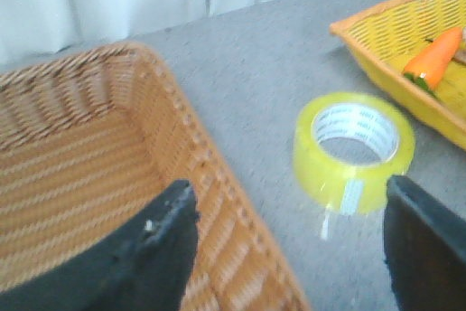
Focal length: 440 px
1. How far is the yellow tape roll seen at (348, 188) from where the fingertips are in centimeters? Just the number.
27.4
2. Q: how far are the fingertips from the brown wicker basket seen at (101, 129) in centimeters? Just the number.
36.2
